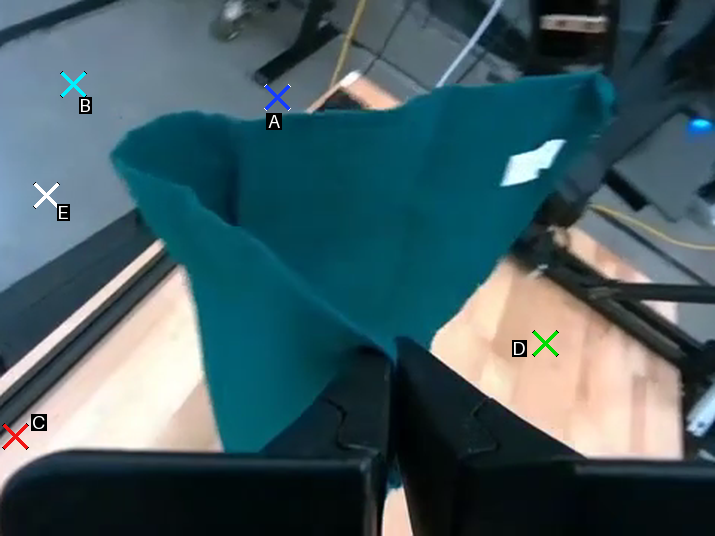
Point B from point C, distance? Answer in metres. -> 1.691 meters
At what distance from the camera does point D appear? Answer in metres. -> 0.711 meters
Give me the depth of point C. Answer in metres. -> 0.378 meters
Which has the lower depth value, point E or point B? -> Point E
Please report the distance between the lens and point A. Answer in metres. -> 2.098 meters
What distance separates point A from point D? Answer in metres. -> 1.744 meters
